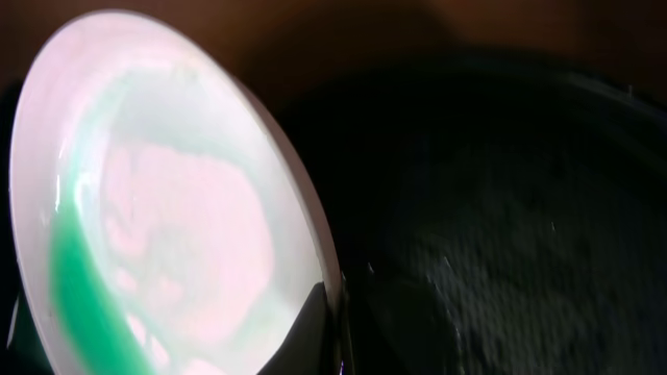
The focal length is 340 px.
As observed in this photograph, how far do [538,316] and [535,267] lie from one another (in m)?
0.027

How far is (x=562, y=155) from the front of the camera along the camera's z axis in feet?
0.627

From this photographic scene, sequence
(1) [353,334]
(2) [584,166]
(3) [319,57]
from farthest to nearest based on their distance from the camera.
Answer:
1. (3) [319,57]
2. (2) [584,166]
3. (1) [353,334]

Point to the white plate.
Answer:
[178, 208]

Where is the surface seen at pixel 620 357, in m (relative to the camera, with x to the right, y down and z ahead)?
(0.154, 0.091, 0.178)

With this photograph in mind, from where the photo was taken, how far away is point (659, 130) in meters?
0.174

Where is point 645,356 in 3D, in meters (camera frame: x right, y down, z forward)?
(0.164, 0.089, 0.176)

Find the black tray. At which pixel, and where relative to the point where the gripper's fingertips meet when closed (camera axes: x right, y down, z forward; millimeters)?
(500,208), offset (101, -21, 105)

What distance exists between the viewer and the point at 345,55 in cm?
23.8

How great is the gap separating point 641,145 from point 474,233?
0.097 meters

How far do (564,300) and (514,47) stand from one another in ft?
0.493

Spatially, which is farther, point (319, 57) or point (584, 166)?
point (319, 57)

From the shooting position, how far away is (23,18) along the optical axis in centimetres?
35.0

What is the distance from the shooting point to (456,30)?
8.51 inches

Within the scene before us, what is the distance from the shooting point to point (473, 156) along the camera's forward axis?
206 millimetres

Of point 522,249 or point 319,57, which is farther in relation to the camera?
point 319,57

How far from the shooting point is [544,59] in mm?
195

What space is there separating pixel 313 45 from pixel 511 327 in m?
0.225

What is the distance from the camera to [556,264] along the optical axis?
189 millimetres
